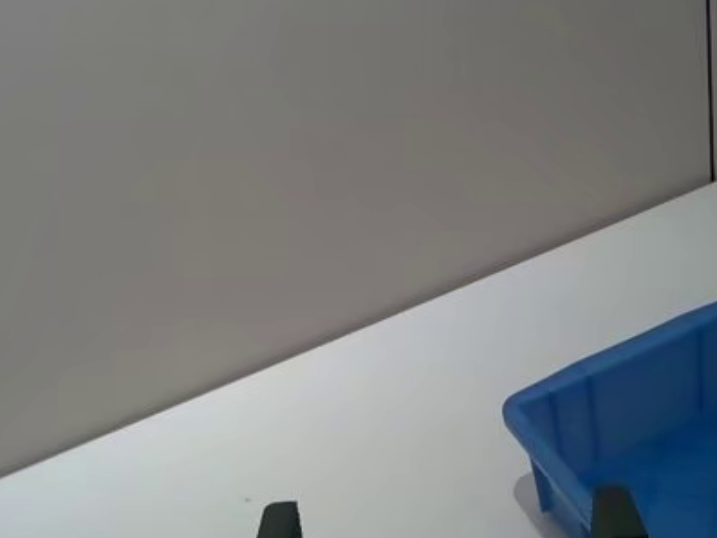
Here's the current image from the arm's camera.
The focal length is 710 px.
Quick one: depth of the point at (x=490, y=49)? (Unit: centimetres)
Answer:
Around 55.1 cm.
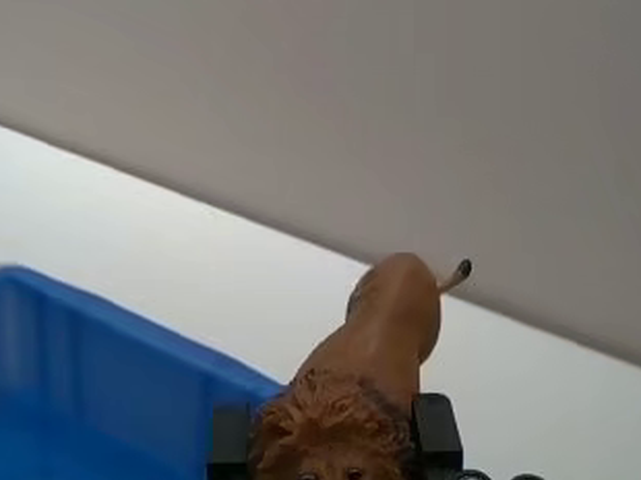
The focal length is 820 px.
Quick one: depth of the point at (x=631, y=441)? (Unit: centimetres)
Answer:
Around 44.8 cm.
